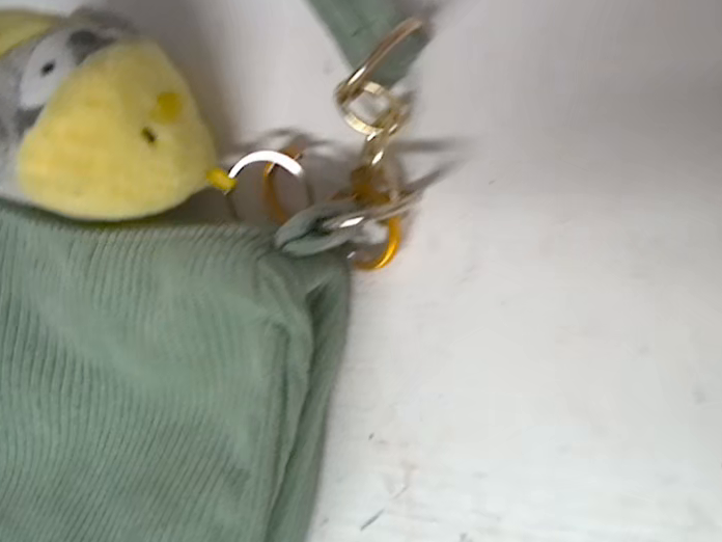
Say the depth of pixel (342, 224).
about 0.205m
What is the depth value of pixel (479, 343)?
about 0.199m
What's the range from the camera to pixel (202, 2)?
about 0.239m
Please report the distance between the lens and pixel (326, 523).
about 0.232m
Determine whether pixel (657, 175) is positioned farther from the camera than pixel (470, 330).
no
How far back from the lens is pixel (113, 493)?
about 0.239m
